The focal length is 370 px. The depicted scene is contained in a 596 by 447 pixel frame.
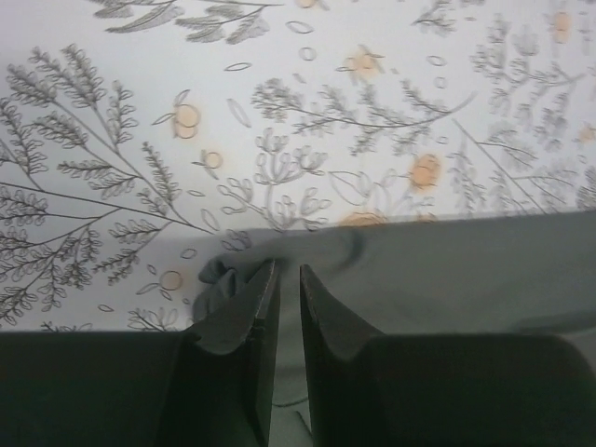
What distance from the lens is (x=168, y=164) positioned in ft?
0.48

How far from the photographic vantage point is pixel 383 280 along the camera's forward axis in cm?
20.0

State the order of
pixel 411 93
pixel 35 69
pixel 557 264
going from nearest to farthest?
pixel 35 69 < pixel 411 93 < pixel 557 264

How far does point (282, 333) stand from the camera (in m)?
0.18

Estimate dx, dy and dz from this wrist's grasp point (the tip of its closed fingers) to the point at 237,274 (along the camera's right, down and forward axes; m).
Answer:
(-0.023, 0.003, 0.016)

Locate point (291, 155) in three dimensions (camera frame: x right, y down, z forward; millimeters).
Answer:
(0, -32, 168)

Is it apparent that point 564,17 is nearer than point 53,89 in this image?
No

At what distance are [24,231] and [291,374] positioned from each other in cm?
13.5

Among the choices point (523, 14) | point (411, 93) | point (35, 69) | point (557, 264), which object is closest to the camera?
point (35, 69)

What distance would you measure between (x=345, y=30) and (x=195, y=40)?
0.229 feet

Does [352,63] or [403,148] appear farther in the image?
[403,148]

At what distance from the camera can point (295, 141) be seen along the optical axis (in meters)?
0.17

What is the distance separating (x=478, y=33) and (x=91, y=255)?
0.730ft

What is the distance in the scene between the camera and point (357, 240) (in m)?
0.19

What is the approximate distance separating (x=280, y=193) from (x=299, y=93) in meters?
0.04

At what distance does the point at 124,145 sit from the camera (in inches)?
5.51

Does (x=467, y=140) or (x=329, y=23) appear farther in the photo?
(x=467, y=140)

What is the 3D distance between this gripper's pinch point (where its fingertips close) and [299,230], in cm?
3.2

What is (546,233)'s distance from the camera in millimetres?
249

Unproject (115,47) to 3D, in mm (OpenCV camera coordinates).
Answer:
(-64, -66, 133)

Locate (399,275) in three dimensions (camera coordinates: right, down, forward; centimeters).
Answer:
(6.1, 2.7, 20.5)

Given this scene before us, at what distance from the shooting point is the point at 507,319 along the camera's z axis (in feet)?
0.82

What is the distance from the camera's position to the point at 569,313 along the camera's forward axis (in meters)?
0.27

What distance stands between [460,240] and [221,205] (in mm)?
146

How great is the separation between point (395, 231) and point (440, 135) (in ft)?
0.19

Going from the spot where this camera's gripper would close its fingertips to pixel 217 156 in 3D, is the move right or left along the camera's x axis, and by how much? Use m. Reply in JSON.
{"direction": "left", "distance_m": 0.030}

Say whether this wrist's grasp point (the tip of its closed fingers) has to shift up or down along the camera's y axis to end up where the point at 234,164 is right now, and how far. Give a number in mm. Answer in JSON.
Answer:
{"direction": "up", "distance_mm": 45}
